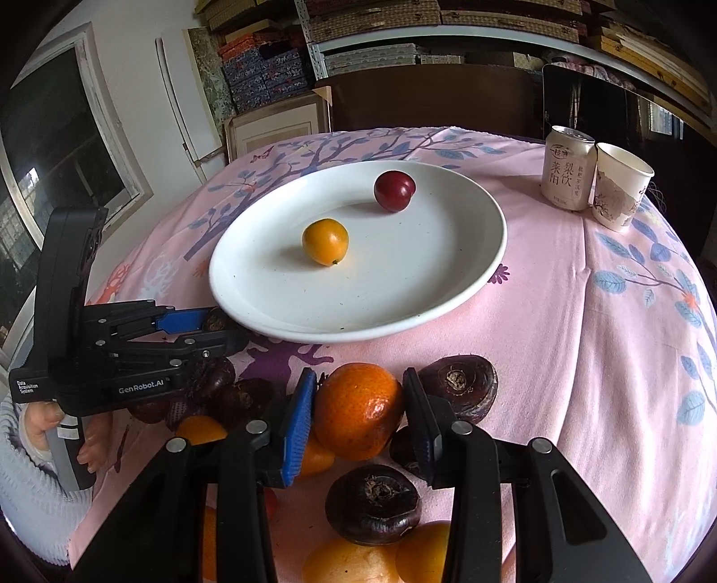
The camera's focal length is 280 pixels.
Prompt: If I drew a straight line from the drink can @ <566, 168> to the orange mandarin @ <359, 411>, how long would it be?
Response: approx 304 millimeters

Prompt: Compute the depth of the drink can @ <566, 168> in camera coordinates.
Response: Roughly 204 millimeters from the viewpoint.

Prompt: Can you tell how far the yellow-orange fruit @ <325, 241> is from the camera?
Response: I'd estimate 205 millimeters.

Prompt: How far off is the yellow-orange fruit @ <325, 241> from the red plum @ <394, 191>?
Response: It's about 89 millimeters.

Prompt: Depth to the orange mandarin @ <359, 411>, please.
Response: Close to 101 millimeters.

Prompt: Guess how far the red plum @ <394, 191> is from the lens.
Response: I'd say 240 millimeters.

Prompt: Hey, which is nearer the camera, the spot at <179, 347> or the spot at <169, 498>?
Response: It looks like the spot at <169, 498> is nearer.

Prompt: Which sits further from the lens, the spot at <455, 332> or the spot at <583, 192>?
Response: The spot at <583, 192> is the farther one.

